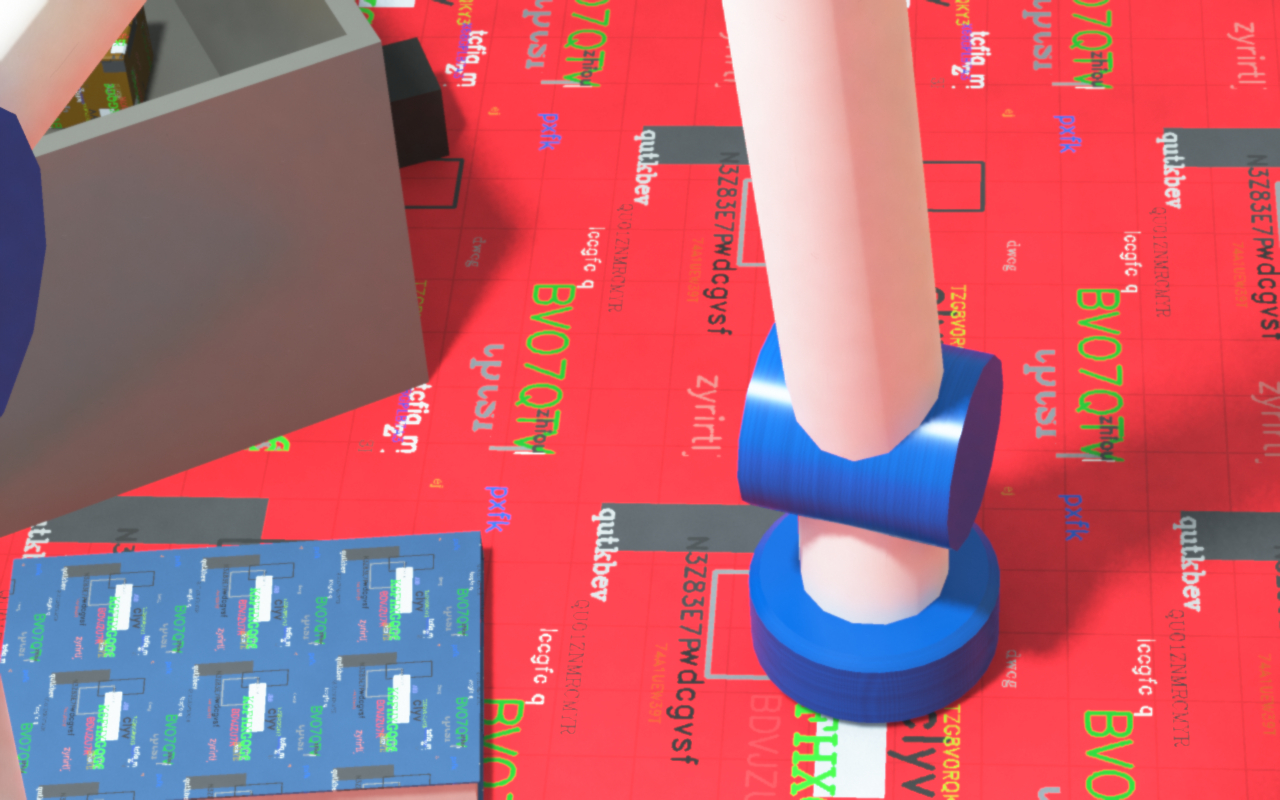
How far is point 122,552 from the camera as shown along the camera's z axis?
1303 mm

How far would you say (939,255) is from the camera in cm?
141.1

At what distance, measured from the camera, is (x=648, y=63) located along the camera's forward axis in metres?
1.50

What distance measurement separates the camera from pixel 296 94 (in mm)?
1256

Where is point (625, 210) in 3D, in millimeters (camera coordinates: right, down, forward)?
(-6, -76, 1441)

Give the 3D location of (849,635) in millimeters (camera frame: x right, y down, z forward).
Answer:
(72, 81, 1229)

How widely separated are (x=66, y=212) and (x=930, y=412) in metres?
0.31

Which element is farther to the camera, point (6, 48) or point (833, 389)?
point (833, 389)

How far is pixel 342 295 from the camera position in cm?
132.8

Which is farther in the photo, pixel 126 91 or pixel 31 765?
pixel 126 91

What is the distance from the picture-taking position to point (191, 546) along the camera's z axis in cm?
132.4

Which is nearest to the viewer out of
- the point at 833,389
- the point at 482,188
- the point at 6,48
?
the point at 6,48

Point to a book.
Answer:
[251,671]

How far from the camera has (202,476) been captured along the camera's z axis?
4.427 ft

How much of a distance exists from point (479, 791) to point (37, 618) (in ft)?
0.58

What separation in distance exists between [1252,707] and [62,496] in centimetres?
44.4

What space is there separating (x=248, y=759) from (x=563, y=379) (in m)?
0.22

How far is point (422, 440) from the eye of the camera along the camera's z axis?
1.36 m
